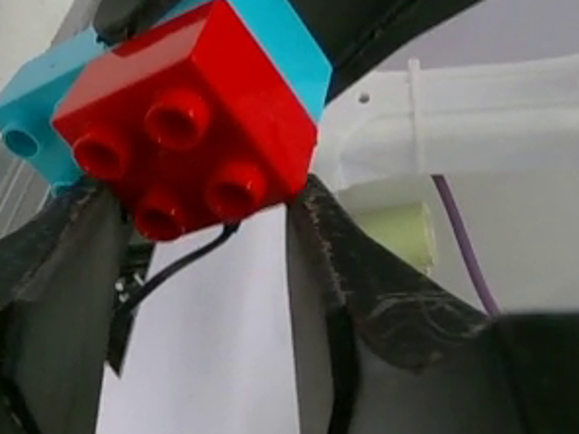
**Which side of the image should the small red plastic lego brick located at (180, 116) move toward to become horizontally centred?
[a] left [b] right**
[b]

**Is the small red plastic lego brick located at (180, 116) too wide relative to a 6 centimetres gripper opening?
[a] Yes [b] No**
[b]

